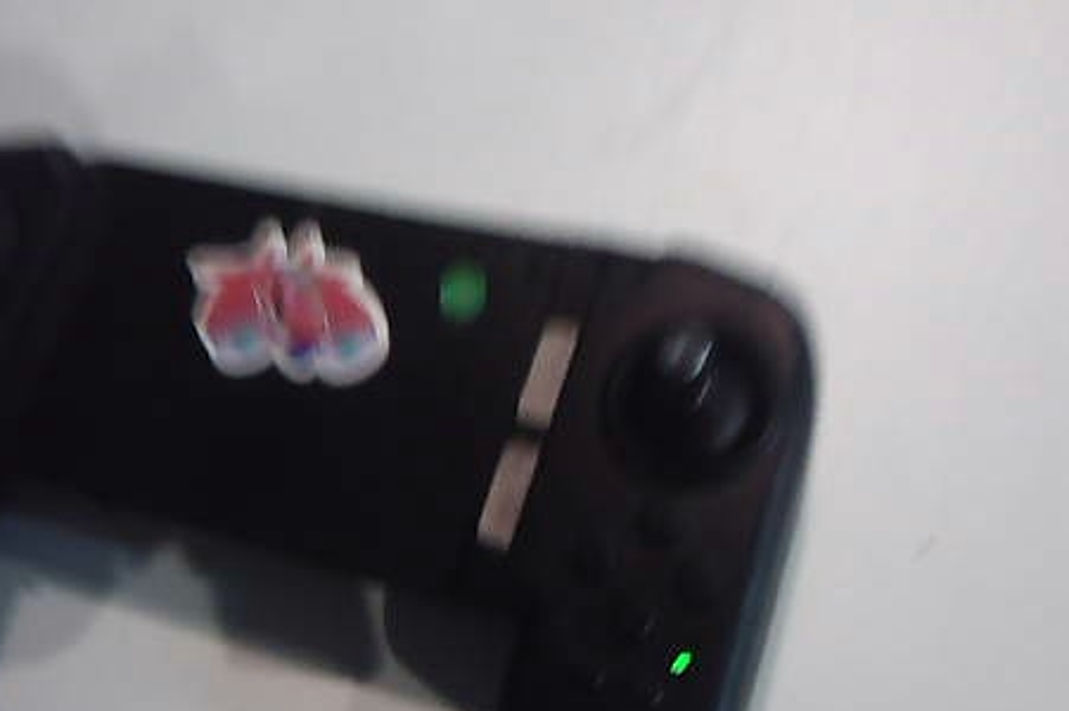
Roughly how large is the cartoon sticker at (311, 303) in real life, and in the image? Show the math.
True size ≈ 3.9 cm
Edge pixels: (195, 303), (380, 303)
Apparent size = 380 - 195 = 185 px
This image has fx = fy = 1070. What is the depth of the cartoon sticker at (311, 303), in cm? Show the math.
Depth = focal length × true size / apparent size = 1070 × 3.9 / 185 = 22.6 cm
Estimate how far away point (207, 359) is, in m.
0.234
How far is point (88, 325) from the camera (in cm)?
24.0
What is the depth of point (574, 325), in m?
0.217
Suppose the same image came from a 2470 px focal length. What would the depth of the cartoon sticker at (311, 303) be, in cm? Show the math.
Depth = focal length × true size / apparent size = 2470 × 3.9 / 185 = 52.1 cm
